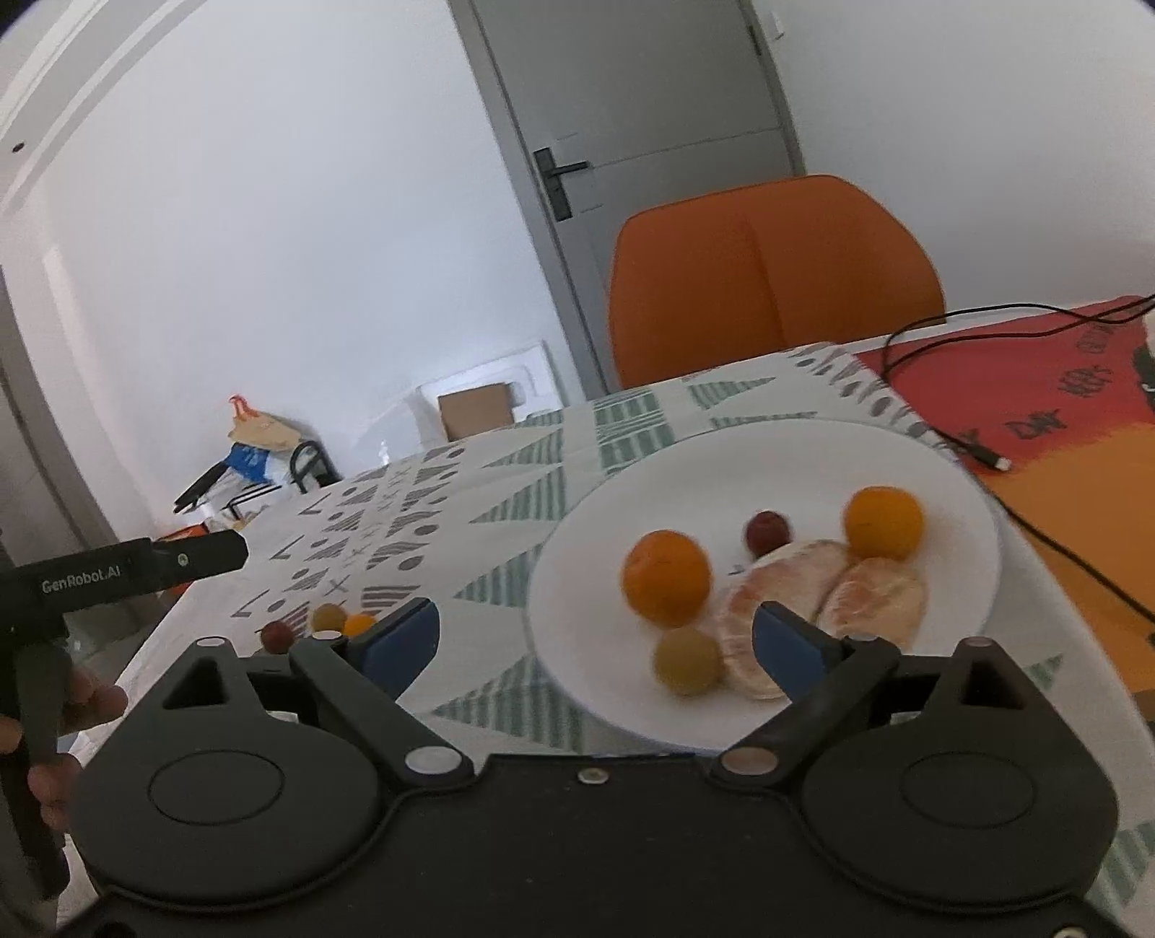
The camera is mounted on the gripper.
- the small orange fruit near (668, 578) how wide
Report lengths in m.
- Roughly 0.040 meters
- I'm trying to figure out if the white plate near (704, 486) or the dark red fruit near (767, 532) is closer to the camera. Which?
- The dark red fruit
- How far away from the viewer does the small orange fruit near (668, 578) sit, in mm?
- Roughly 221 millimeters
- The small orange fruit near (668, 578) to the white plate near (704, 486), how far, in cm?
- Roughly 8.6 centimeters
